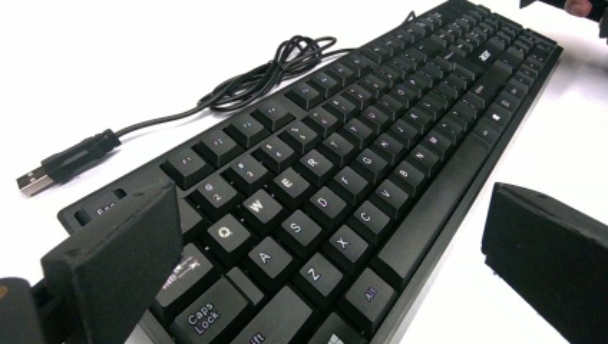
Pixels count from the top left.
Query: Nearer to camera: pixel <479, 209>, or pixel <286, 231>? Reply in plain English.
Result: Weighing pixel <479, 209> against pixel <286, 231> for camera distance, the nearer is pixel <286, 231>.
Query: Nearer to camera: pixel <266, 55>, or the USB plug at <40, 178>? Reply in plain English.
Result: Weighing pixel <266, 55> against the USB plug at <40, 178> for camera distance, the nearer is the USB plug at <40, 178>.
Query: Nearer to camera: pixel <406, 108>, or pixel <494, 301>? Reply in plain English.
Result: Weighing pixel <406, 108> against pixel <494, 301> for camera distance, the nearer is pixel <494, 301>.
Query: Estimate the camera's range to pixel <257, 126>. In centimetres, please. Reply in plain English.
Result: The distance between the camera and pixel <257, 126> comes out to 16.6 cm.
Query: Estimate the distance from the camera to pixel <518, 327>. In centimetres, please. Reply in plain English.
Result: The depth of pixel <518, 327> is 14.0 cm.
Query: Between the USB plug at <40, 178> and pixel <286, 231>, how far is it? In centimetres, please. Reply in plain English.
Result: The segment joining pixel <286, 231> and the USB plug at <40, 178> has a length of 11.8 cm.
